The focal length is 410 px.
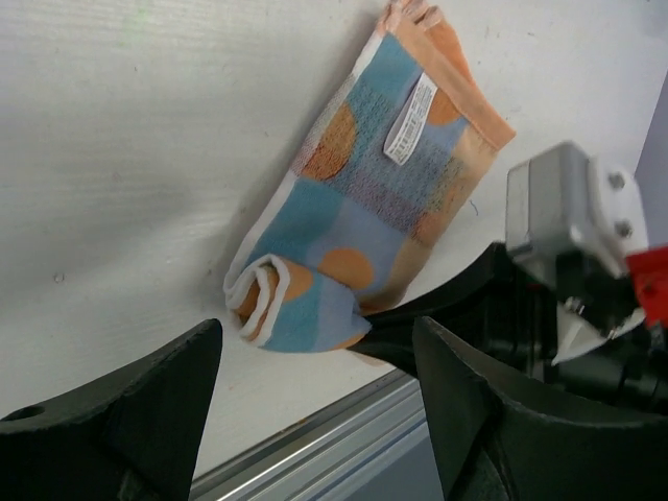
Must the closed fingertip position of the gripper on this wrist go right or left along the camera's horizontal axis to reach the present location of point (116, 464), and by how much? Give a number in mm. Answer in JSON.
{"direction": "left", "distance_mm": 34}

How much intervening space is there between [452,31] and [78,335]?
0.260 m

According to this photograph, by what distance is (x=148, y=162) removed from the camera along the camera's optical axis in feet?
0.568

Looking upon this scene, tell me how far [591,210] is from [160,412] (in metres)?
0.132

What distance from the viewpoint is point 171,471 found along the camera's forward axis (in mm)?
100

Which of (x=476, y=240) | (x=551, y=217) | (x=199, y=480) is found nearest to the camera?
(x=551, y=217)

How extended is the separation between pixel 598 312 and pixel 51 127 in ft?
0.687

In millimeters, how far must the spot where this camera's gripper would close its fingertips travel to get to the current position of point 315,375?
153

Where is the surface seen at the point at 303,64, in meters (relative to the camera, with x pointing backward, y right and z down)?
(-0.205, -0.019, -0.096)

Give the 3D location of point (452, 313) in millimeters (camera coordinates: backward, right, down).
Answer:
(-206, 57, 30)

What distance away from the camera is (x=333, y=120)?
21.3cm

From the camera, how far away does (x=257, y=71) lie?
0.626 ft

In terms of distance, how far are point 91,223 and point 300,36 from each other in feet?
0.427

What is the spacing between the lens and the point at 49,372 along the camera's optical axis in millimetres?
174

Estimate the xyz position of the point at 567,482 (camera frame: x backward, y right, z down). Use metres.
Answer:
(-0.056, 0.032, 0.032)

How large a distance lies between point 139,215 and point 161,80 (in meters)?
0.057

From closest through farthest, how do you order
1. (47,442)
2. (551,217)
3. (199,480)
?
1. (47,442)
2. (551,217)
3. (199,480)

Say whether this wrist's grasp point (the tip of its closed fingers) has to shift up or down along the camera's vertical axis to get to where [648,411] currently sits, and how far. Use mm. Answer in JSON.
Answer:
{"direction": "down", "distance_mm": 45}

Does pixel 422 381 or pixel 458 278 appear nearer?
pixel 422 381

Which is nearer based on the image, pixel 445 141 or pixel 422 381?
pixel 422 381

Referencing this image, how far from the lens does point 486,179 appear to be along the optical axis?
1.149 ft

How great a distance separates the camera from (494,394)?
3.11 inches

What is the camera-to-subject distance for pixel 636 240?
0.125 m

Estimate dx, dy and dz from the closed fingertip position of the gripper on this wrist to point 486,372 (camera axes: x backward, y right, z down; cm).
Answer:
(5.6, 4.1, 0.3)

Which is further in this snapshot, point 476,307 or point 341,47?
point 341,47

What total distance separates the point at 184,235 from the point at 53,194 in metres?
0.055

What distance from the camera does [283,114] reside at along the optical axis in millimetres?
207
